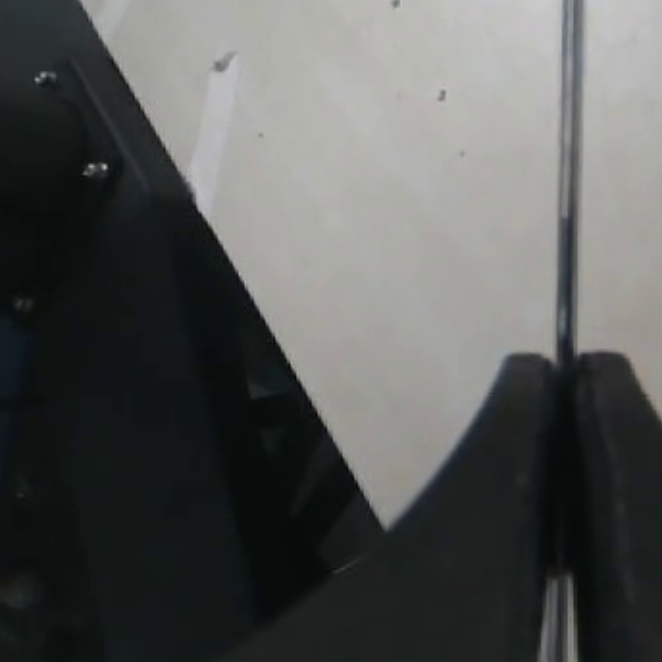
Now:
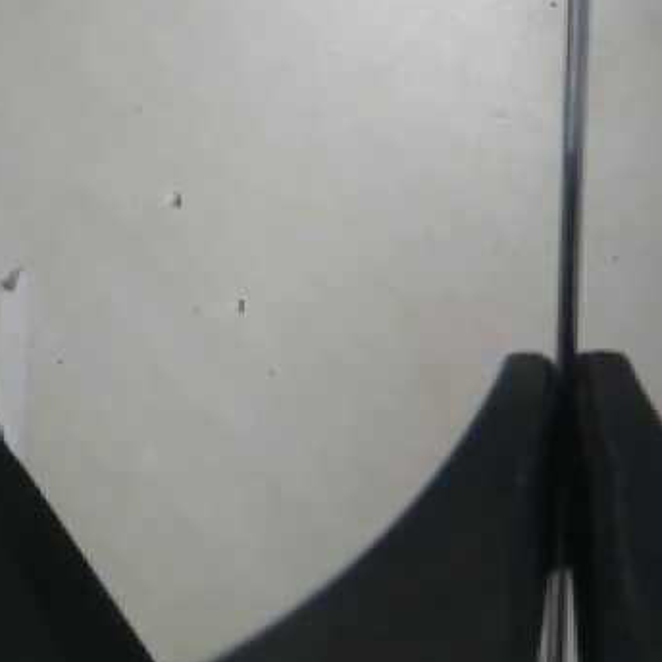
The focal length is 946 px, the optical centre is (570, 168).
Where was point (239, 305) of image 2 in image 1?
[440, 94]
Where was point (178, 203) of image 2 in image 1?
[396, 3]
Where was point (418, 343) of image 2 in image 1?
[608, 135]
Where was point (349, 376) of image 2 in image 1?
[536, 161]
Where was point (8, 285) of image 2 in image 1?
[220, 66]
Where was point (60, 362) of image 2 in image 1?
[260, 136]
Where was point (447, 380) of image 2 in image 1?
[631, 169]
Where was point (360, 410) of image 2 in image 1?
[542, 191]
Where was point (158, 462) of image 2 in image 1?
[340, 226]
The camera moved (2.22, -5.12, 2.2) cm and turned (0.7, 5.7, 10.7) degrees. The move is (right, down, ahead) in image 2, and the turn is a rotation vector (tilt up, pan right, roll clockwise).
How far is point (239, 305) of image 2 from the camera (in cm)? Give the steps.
Same point in image 1: (440, 94)
Lens distortion: small
Corrected for the turn = (440, 94) rotated by (-0.7, -5.7, -10.7) degrees = (332, 139)
Disparity in y = 139 − 305 = -166 px
Pixels from centre = 139 − 168 = -29 px
Depth = (focal length × move down − pixels from centre × move ahead) ÷ disparity = (946 × (-5.12) − (-29) × 2.2) ÷ (-166) = (-4843.52 − (-63.8)) ÷ (-166) = -4779.72 ÷ (-166) = 28.8 cm
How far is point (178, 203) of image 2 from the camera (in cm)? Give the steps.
Same point in image 1: (396, 3)
Lens distortion: small
Corrected for the turn = (396, 3) rotated by (-0.7, -5.7, -10.7) degrees = (270, 56)
Disparity in y = 56 − 203 = -147 px
Pixels from centre = 56 − 168 = -112 px
Depth = (focal length × move down − pixels from centre × move ahead) ÷ disparity = (946 × (-5.12) − (-112) × 2.2) ÷ (-147) = (-4843.52 − (-246.4)) ÷ (-147) = -4597.12 ÷ (-147) = 31.3 cm
